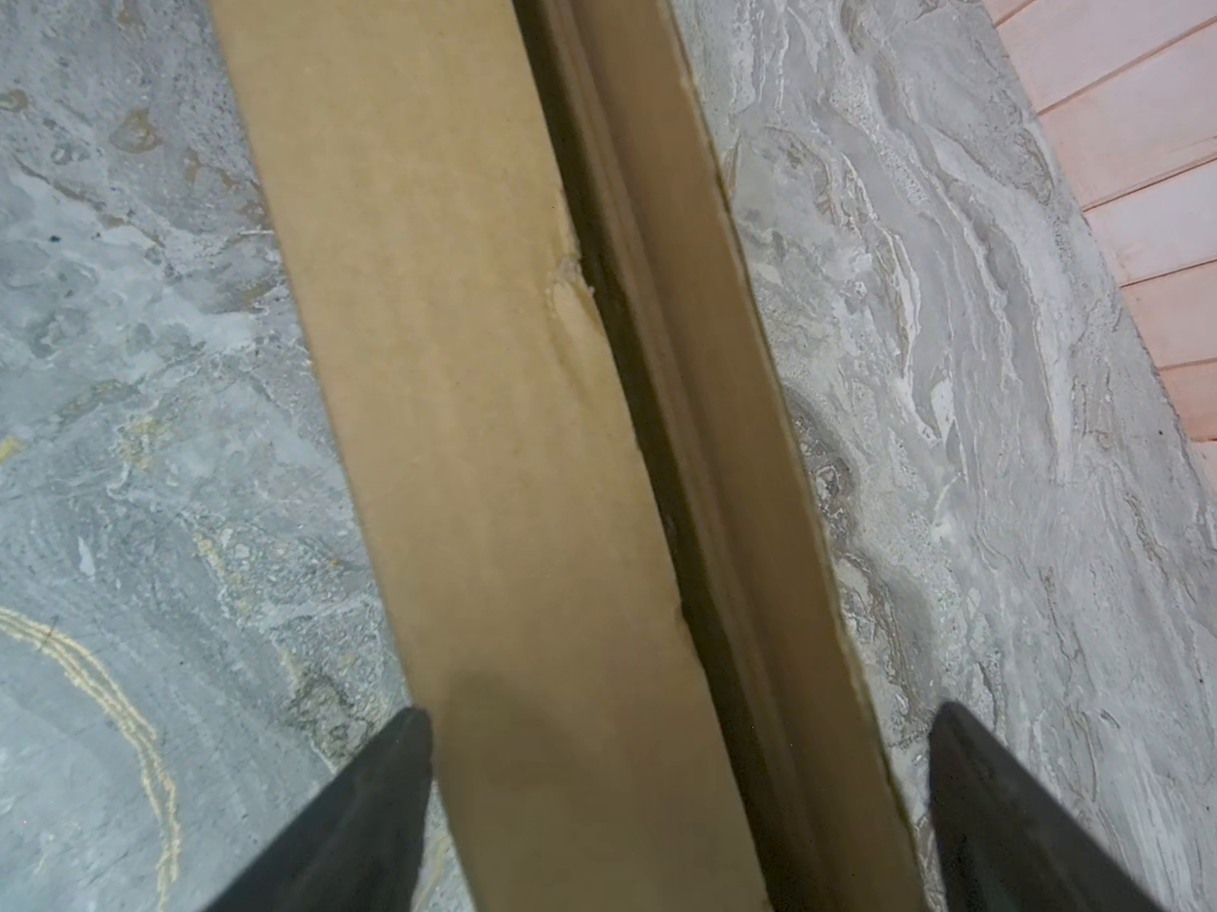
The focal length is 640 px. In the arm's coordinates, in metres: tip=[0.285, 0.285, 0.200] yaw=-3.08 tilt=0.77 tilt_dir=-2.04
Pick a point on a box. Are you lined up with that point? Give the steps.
Box: at (424, 313)
Spot straight below the gripper: (631, 711)
Gap right in the picture ≈ -0.036 m
Gap up in the picture ≈ 0.061 m
Picture right, in the arm's axes = (cos(yaw), sin(yaw)) = (cos(-3.08), sin(-3.08)) = (-0.998, -0.062)
Picture up, in the arm's axes = (-sin(yaw), cos(yaw)) = (0.062, -0.998)
Move = gap right × picture right + gap up × picture up = -0.036 × (-0.998, -0.062) + 0.061 × (0.062, -0.998) = (0.040, -0.059) m
New position = tip + move = (0.285, 0.285) + (0.040, -0.059) = (0.325, 0.226) m
Distance to move = √(0.040² + (-0.059)²) = 0.071 m
Lined up (within 0.02 m)? 0.071 ≥ 0.02, so no
